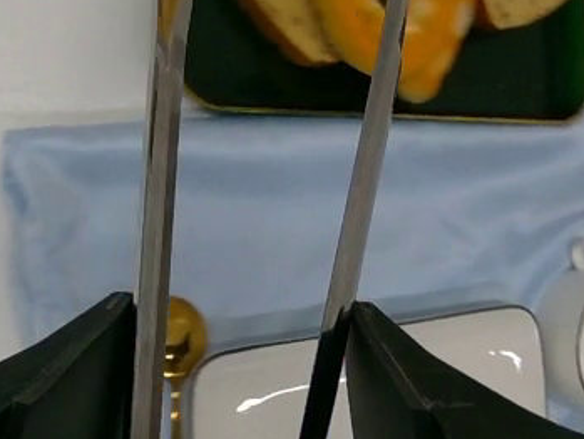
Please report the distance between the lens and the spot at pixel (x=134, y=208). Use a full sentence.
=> The distance between the lens and the spot at pixel (x=134, y=208) is 360 mm.
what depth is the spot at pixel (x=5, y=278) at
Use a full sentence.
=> The camera is separated from the spot at pixel (x=5, y=278) by 338 mm.
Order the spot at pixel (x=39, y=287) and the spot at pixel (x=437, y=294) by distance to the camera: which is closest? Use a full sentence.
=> When the spot at pixel (x=39, y=287) and the spot at pixel (x=437, y=294) are compared by distance to the camera, the closer is the spot at pixel (x=39, y=287).
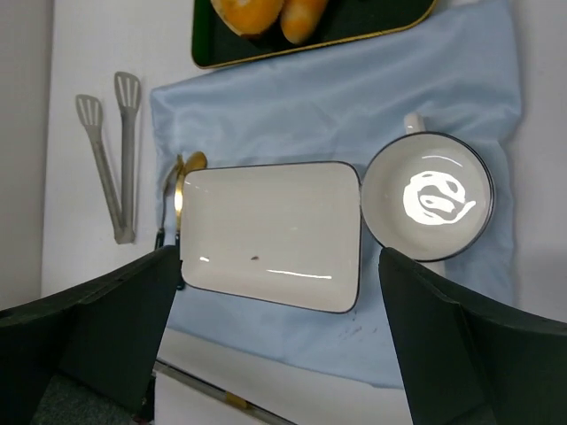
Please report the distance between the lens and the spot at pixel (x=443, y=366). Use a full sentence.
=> The distance between the lens and the spot at pixel (x=443, y=366) is 88 mm.
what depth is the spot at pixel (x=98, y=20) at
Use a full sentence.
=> The camera is separated from the spot at pixel (x=98, y=20) by 622 mm.
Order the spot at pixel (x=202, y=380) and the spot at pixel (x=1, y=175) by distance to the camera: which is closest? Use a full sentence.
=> When the spot at pixel (x=202, y=380) and the spot at pixel (x=1, y=175) are compared by distance to the camera, the closer is the spot at pixel (x=202, y=380).
